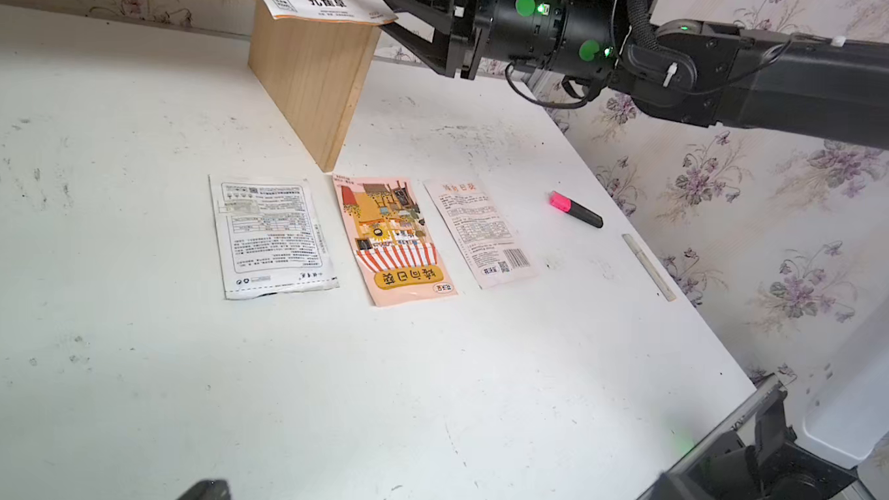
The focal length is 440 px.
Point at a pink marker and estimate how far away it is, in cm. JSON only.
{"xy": [570, 207], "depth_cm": 73.5}
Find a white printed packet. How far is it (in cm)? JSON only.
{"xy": [275, 256], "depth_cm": 44.1}
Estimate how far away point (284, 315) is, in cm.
41.2
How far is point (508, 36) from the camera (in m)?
0.33
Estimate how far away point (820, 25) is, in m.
0.66
